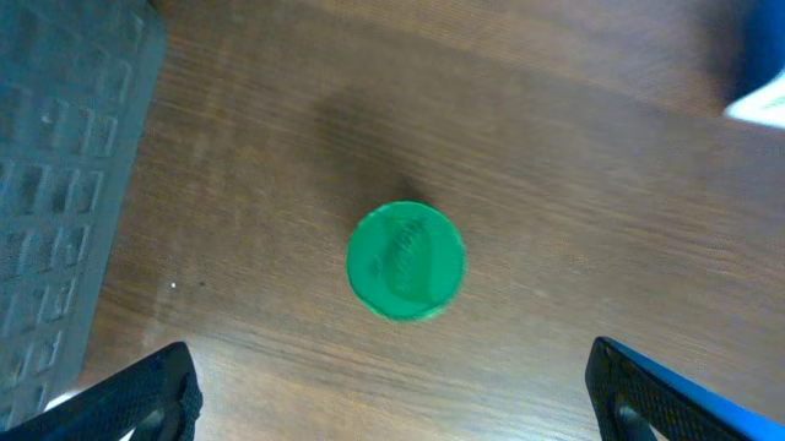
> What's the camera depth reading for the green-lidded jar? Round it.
9 inches
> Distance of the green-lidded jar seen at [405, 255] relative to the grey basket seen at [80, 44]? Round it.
8 inches
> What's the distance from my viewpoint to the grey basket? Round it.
9 inches
